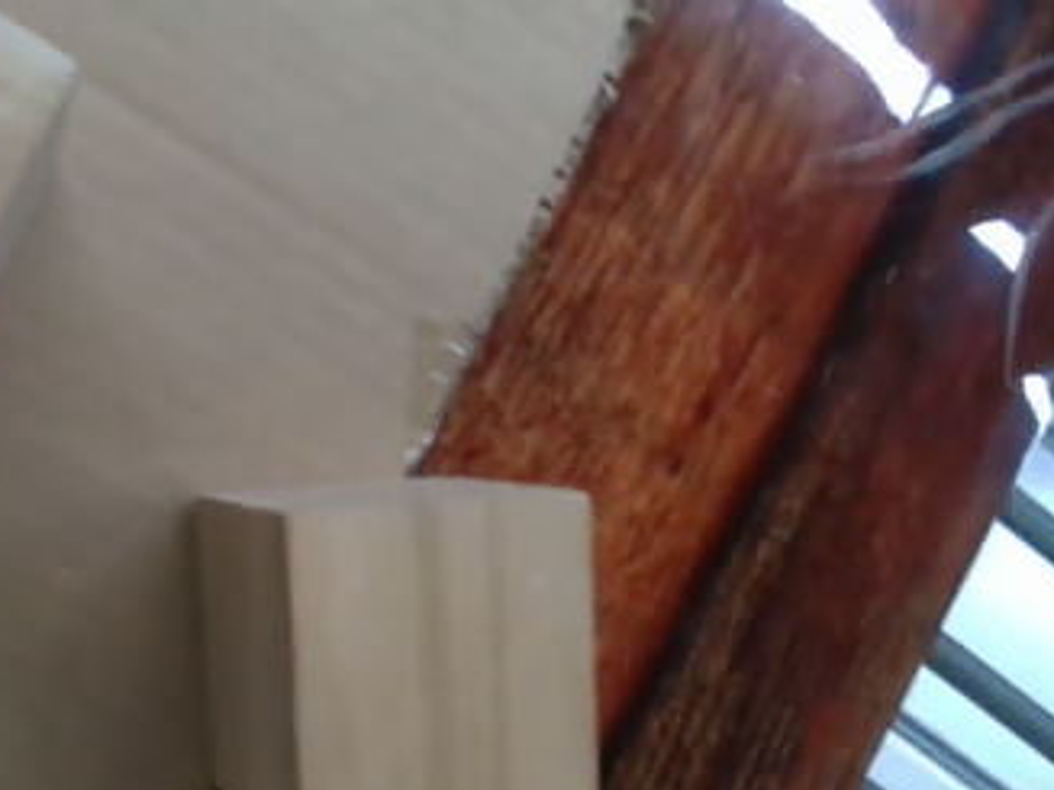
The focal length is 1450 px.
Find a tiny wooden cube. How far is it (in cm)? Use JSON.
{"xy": [394, 591], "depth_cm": 24.8}
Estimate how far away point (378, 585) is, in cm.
24.7
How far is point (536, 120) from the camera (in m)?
0.315
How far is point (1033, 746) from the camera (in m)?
0.358
